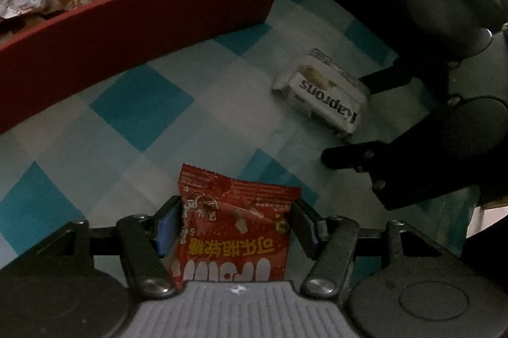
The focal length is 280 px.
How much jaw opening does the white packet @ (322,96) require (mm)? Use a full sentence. Side to side, the width of the white packet @ (322,96) is about 73 millimetres.
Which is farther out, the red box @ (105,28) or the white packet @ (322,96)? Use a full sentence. Of the red box @ (105,28) and the white packet @ (322,96), the more remote from the camera is the white packet.
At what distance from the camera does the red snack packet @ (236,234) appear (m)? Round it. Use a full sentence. The red snack packet @ (236,234) sits 0.13 metres from the camera.
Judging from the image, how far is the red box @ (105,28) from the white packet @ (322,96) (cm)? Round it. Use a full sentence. From the red box @ (105,28) to the white packet @ (322,96) it is 16 centimetres.
